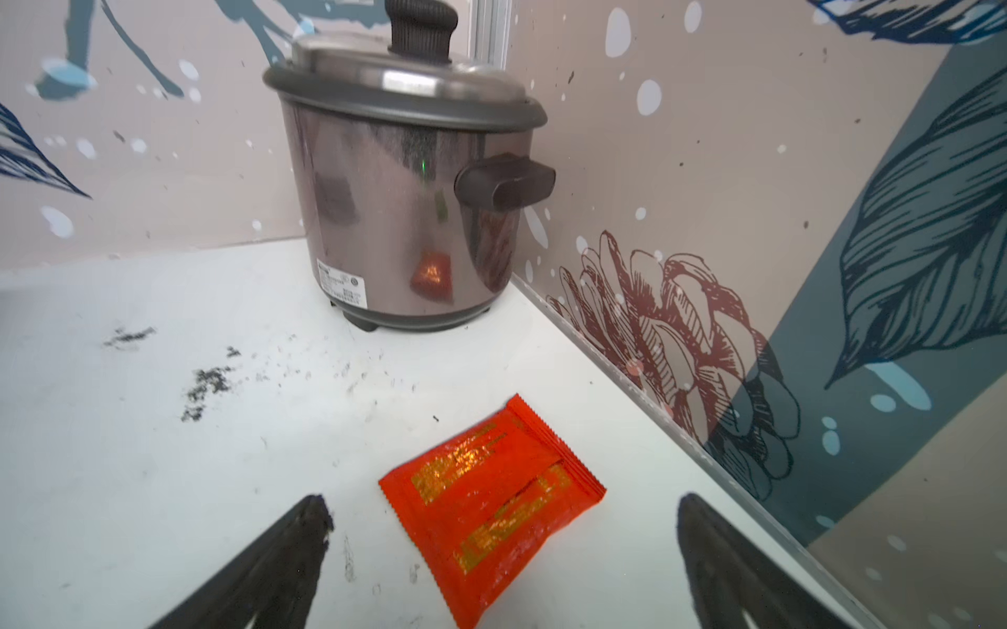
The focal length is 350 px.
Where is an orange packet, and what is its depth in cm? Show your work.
Position in the image: (501, 486)
Edges: (423, 557), (557, 437)
Apparent span = √((557 − 423)² + (557 − 437)²) = 180 px
Physical span ≈ 10.1 cm
Distance = focal length × physical span ÷ apparent span = 350 × 10.1 ÷ 180 = 19.6 cm
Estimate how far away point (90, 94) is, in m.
0.331
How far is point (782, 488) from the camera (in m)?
0.261
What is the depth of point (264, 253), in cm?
40.2
